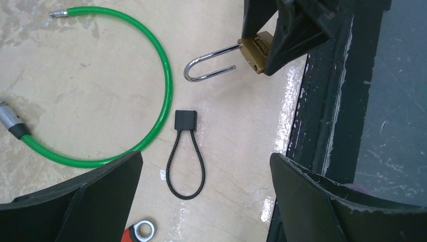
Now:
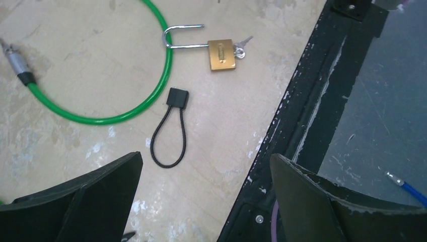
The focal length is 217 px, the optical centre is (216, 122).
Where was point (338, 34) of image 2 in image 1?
[344, 15]
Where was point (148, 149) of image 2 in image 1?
[164, 183]
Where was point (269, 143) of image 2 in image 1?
[294, 150]
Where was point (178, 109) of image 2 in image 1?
[188, 131]
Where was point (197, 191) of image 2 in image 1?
[227, 218]
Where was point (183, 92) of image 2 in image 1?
[190, 112]
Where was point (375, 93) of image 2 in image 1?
[399, 71]
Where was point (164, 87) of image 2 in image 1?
[169, 111]
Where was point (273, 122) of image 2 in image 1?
[294, 126]
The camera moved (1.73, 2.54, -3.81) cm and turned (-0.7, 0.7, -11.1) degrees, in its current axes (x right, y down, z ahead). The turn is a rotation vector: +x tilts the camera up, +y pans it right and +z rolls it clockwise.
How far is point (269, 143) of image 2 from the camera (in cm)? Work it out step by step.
Same point in image 1: (294, 150)
Lens distortion: small
With the camera's turn undone = (294, 150) rotated by (0.7, -0.7, 11.1) degrees = (284, 161)
Shift in y = 161 - 143 = 18 px
Pixels from centre = 161 - 122 = 39 px
Depth = (focal length * move down - pixels from centre * move ahead) / shift = (217 * 2.54 - 39 * (-3.81)) / 18 = (551.18 - (-148.59)) / 18 = 699.77 / 18 = 38.9 cm
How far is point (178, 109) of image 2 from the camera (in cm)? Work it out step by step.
Same point in image 1: (188, 131)
Lens distortion: small
With the camera's turn undone = (188, 131) rotated by (0.7, -0.7, 11.1) degrees = (184, 123)
Shift in y = 123 - 109 = 14 px
Pixels from centre = 123 - 122 = 1 px
Depth = (focal length * move down - pixels from centre * move ahead) / shift = (217 * 2.54 - 1 * (-3.81)) / 14 = (551.18 - (-3.81)) / 14 = 554.99 / 14 = 39.6 cm
